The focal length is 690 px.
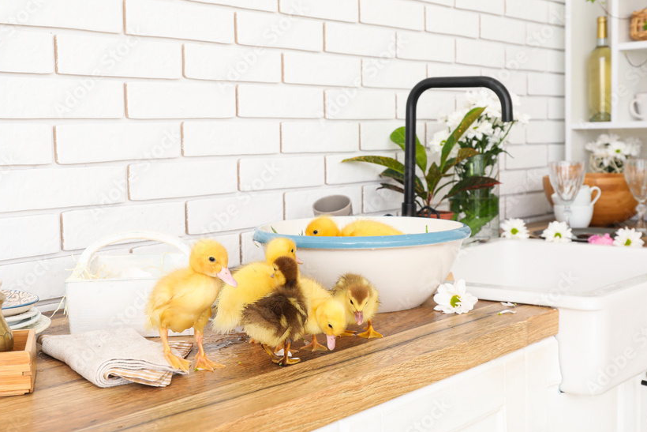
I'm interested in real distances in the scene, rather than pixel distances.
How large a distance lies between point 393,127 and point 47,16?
89cm

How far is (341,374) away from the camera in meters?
0.76

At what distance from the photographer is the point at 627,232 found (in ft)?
5.40

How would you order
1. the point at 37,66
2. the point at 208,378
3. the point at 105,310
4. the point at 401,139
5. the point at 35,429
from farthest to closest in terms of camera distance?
1. the point at 401,139
2. the point at 37,66
3. the point at 105,310
4. the point at 208,378
5. the point at 35,429

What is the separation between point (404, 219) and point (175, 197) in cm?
43

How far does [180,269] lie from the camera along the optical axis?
78 centimetres

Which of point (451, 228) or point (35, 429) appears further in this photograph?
point (451, 228)

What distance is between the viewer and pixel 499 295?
1.11 metres

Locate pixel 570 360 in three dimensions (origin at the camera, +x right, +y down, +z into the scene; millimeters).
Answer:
(374, 218, 1048)

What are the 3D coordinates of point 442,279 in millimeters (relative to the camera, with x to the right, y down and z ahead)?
(189, 102, 1096)

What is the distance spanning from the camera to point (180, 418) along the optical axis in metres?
0.64

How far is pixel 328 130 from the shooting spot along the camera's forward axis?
1568mm

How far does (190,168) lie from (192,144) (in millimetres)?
47

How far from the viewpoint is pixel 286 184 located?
1494 millimetres

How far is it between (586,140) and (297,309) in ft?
6.09

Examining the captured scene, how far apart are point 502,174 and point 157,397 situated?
1563 mm

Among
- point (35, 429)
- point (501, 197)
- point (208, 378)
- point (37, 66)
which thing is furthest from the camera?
point (501, 197)

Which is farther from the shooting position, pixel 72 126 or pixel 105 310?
pixel 72 126

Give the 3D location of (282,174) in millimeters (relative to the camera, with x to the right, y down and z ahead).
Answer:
(-90, -91, 1482)

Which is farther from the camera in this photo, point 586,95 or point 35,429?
point 586,95

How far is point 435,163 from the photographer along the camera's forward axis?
69.8 inches

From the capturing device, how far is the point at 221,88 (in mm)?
1351

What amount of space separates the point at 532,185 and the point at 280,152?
3.46 ft
